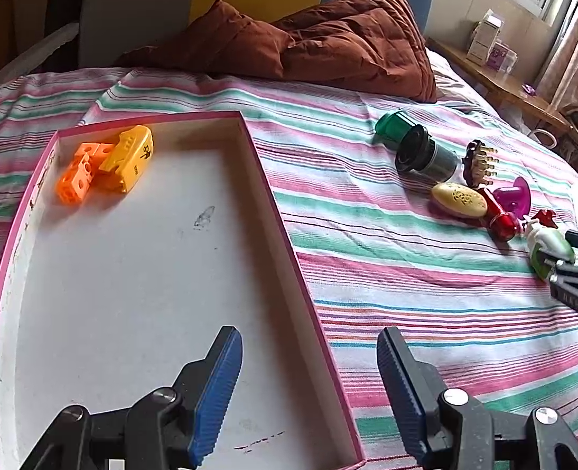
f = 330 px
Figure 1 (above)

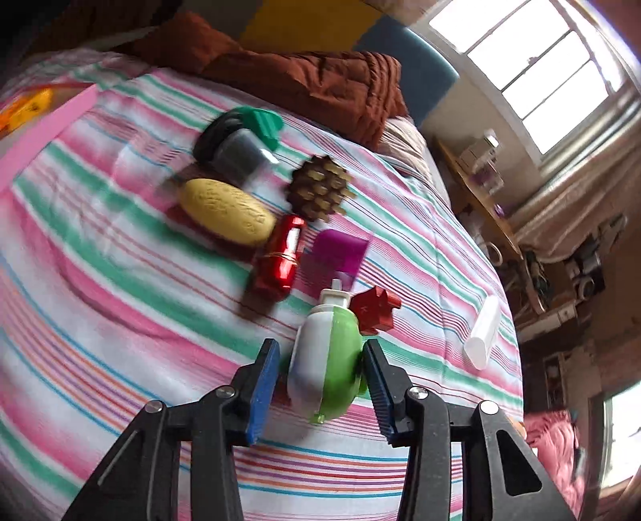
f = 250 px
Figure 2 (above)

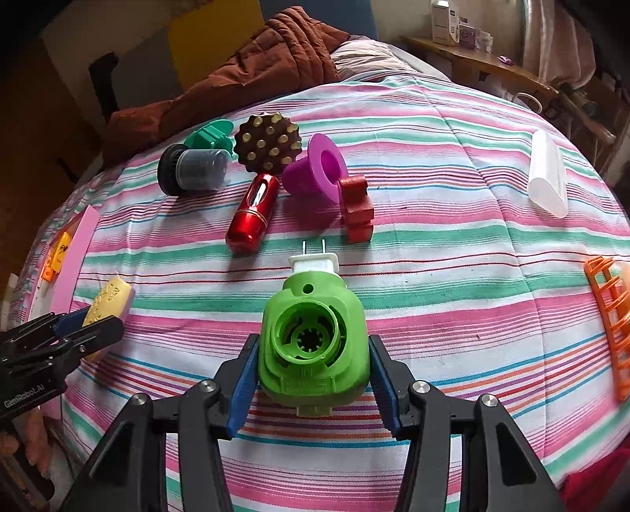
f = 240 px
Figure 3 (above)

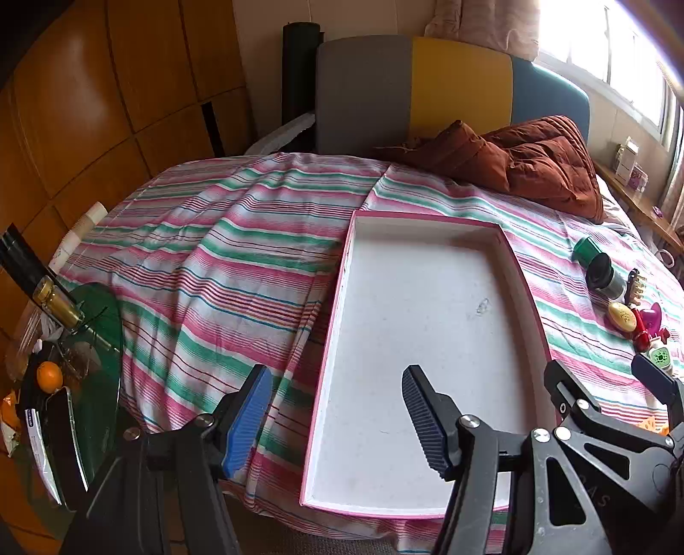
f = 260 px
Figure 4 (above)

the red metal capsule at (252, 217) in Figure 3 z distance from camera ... 6.4 in.
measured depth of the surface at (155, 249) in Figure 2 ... 5.5 in.
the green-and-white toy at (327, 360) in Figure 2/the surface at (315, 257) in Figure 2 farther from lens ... The surface at (315, 257) in Figure 2.
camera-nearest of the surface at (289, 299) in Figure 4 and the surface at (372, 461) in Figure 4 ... The surface at (372, 461) in Figure 4.
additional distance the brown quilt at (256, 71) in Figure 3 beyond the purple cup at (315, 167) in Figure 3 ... 5.9 in.
